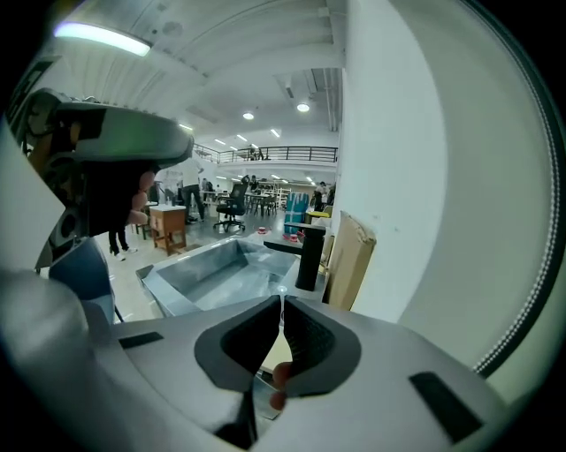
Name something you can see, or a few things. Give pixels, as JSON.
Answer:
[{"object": "cream bar", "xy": [270, 353]}]

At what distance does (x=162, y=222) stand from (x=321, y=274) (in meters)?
2.294

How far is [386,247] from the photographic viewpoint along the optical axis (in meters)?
0.116

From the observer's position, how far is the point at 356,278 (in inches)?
6.57

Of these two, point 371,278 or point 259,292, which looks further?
point 259,292

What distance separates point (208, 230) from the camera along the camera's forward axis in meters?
2.592

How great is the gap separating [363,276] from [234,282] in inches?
19.73

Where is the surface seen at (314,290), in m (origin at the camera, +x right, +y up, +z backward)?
(0.087, -0.175, -0.347)

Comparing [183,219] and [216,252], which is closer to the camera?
[216,252]

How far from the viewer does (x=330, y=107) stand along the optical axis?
13.764 ft

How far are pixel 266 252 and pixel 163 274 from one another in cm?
42.5

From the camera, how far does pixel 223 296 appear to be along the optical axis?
1.419 ft

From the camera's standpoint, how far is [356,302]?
160mm

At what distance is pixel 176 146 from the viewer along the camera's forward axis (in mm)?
67

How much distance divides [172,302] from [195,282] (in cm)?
26.3

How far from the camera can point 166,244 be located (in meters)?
1.668

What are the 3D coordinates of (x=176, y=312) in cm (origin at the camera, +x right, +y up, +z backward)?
(-22.2, -17.6, -20.4)

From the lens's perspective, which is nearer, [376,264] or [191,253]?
[376,264]
